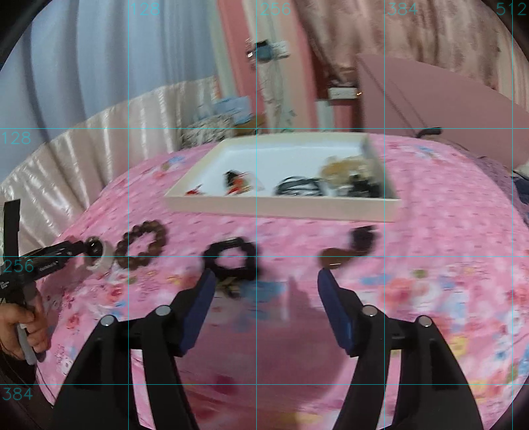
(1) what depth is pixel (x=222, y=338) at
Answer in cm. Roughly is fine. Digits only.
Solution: 14
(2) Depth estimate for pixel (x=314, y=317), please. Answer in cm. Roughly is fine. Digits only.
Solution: 15
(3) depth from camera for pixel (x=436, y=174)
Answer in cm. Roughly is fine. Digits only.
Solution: 26
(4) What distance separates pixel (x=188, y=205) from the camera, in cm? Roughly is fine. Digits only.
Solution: 29
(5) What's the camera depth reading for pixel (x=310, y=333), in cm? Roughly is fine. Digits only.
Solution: 14
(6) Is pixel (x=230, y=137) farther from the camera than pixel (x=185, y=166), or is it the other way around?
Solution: pixel (x=230, y=137)
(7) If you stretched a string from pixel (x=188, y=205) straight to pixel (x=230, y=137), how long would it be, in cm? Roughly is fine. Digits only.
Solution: 62
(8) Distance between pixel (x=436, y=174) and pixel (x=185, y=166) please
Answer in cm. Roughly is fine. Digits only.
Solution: 53
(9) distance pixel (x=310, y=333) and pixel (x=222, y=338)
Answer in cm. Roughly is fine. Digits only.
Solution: 7
